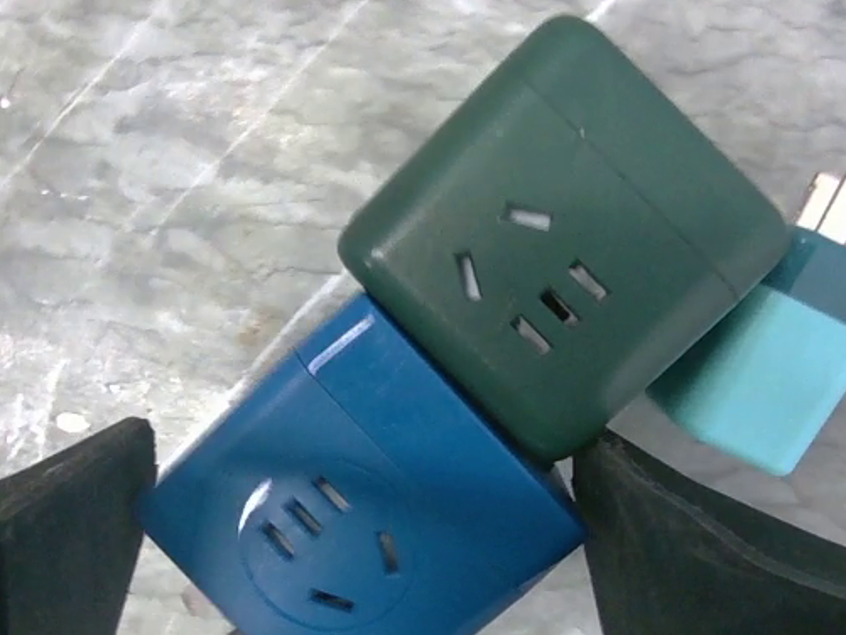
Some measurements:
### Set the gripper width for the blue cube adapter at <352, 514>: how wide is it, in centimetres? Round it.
6

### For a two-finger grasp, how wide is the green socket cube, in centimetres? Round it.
6

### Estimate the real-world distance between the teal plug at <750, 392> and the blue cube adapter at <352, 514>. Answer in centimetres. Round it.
8

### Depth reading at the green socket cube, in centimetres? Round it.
12

